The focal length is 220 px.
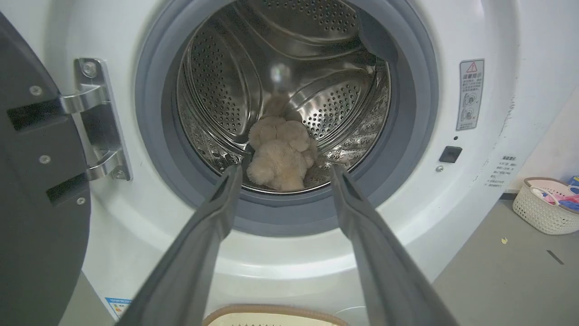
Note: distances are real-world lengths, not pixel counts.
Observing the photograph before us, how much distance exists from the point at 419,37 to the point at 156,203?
0.36 meters

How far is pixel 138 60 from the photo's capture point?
0.688ft

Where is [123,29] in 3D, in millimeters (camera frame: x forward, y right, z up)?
(195, -147, 117)

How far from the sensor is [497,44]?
20.4 centimetres

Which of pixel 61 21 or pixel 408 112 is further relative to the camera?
pixel 408 112

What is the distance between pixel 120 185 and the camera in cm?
28.0

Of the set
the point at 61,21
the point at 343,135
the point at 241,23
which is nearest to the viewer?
the point at 61,21

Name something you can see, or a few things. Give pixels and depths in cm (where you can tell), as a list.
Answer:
- plush laundry (280, 156): 53.0 cm
- small woven basket (545, 203)

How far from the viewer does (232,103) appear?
620mm

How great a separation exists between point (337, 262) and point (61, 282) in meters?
0.35

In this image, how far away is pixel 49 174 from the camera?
184mm

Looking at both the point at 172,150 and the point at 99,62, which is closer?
the point at 99,62

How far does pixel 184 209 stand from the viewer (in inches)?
12.05

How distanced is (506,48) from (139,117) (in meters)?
0.38

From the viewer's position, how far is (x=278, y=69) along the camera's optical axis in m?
0.58

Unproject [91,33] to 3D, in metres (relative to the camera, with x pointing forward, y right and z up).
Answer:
(0.194, -0.177, 0.114)

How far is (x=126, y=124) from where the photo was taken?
241 mm

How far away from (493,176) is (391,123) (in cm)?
14.6
